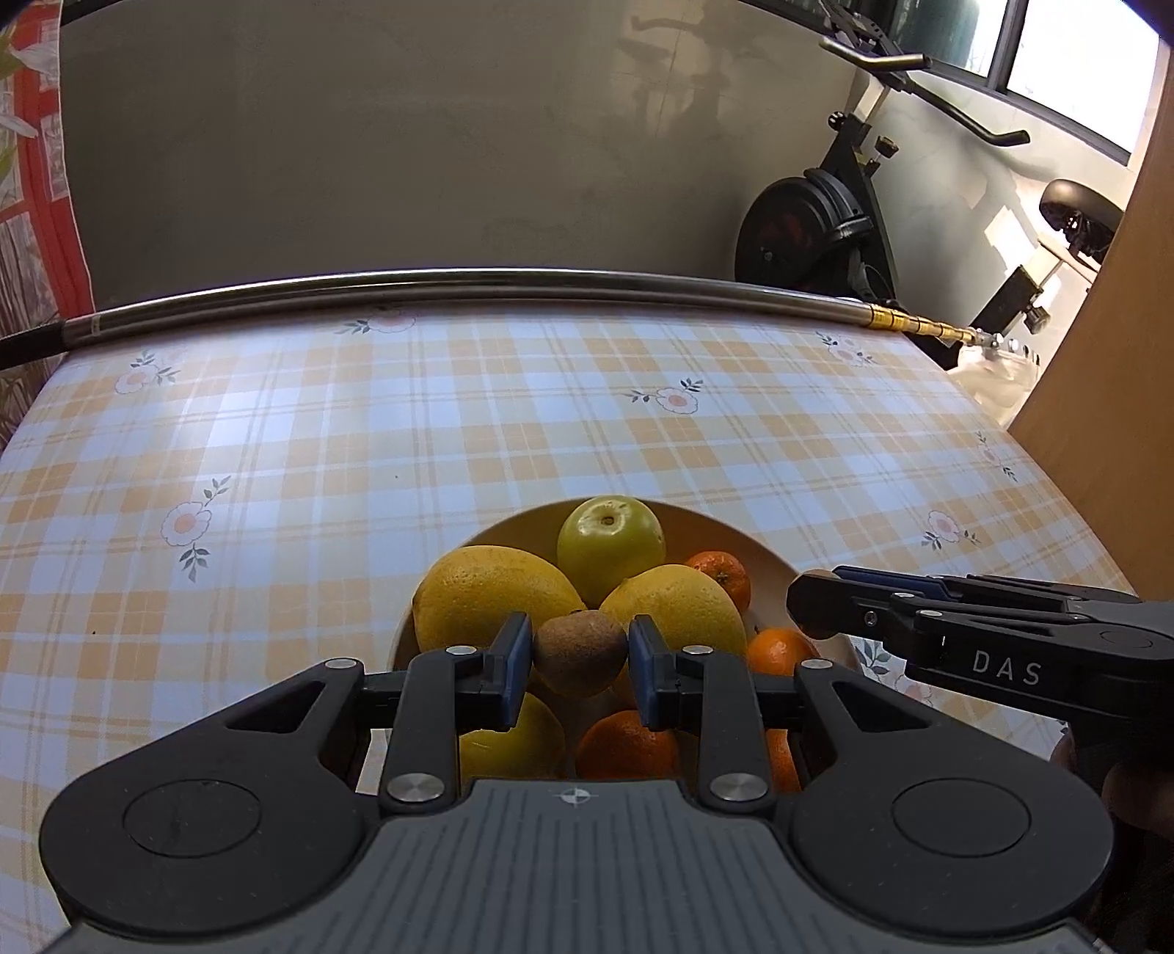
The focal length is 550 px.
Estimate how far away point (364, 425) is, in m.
0.31
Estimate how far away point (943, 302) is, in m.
1.08
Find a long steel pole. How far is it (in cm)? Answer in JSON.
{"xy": [470, 283], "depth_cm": 42.9}
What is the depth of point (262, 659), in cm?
20.0
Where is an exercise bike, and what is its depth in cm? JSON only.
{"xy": [822, 221], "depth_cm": 108.9}
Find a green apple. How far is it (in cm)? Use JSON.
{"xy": [611, 547], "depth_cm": 22.2}
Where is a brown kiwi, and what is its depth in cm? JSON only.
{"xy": [580, 654], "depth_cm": 13.8}
